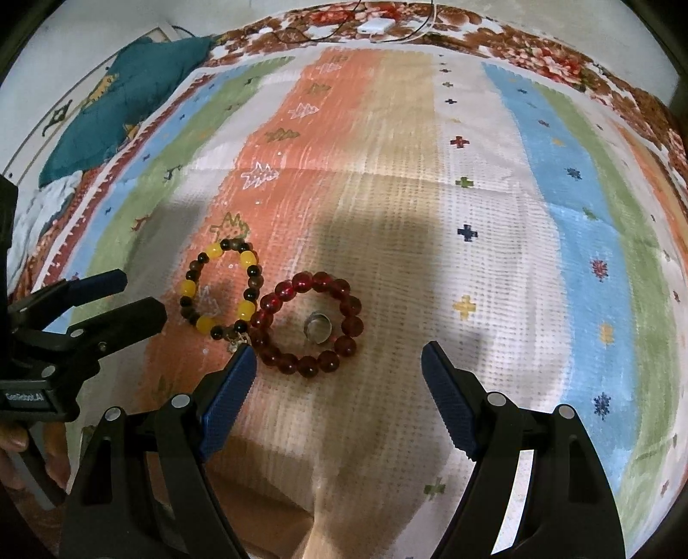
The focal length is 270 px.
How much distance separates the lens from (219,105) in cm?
34.3

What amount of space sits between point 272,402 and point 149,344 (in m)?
0.12

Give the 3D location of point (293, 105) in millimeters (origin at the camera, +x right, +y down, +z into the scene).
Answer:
(-68, -240, 299)

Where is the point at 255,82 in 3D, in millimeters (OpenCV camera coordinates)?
(-160, -364, 363)

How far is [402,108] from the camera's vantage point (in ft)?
0.88

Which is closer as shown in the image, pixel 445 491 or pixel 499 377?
pixel 445 491

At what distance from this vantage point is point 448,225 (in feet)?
0.61

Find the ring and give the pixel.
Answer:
[318,327]

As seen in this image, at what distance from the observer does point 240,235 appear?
20.8 centimetres

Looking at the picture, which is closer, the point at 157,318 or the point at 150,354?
the point at 157,318

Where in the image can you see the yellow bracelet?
(213, 252)

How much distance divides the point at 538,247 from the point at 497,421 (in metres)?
0.17

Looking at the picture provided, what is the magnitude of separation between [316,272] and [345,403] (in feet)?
0.29

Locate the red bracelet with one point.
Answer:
(300, 282)

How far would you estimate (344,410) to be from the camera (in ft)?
0.47

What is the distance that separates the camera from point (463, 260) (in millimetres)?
173

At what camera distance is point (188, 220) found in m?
0.23

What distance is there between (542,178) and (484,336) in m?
0.18

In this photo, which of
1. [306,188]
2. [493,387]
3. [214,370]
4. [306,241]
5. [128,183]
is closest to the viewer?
[493,387]

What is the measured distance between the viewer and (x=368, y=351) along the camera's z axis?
6.18 inches
